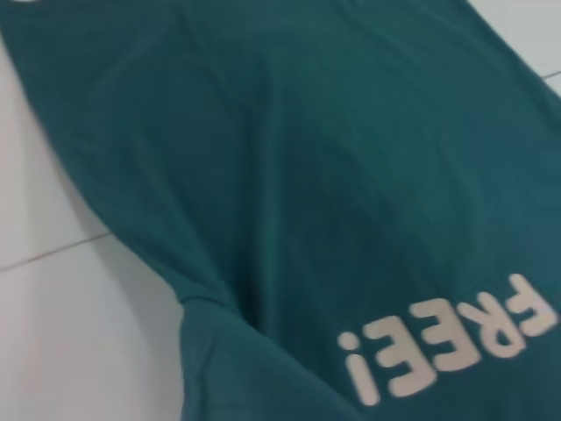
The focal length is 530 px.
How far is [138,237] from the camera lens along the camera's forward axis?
0.402 metres

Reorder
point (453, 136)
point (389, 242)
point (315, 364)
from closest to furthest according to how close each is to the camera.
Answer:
point (315, 364)
point (389, 242)
point (453, 136)

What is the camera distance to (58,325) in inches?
14.13

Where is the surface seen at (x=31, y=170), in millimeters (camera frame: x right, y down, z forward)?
(-193, -34, 429)

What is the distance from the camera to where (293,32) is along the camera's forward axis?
574 millimetres

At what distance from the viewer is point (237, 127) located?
484mm

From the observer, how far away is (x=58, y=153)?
0.441 meters

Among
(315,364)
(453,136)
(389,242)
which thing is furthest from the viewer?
(453,136)

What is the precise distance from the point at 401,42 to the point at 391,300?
12.53 inches

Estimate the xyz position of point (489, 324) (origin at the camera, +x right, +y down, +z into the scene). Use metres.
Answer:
(0.158, 0.082, 0.397)

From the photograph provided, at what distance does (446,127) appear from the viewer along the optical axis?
51.7cm

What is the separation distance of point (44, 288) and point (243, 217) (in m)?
0.152

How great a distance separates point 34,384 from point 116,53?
31.9 centimetres

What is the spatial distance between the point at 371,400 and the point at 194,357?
0.390 ft

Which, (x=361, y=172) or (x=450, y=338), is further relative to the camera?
(x=361, y=172)

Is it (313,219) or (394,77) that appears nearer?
(313,219)

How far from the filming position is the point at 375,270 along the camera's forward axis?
1.353 ft

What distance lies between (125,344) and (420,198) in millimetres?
266

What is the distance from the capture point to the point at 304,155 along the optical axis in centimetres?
47.4

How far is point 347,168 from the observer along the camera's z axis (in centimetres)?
47.1

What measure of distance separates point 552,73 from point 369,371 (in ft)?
1.386

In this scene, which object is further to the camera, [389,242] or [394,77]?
[394,77]

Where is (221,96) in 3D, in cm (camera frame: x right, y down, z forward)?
(-5.0, -11.0, 50.4)
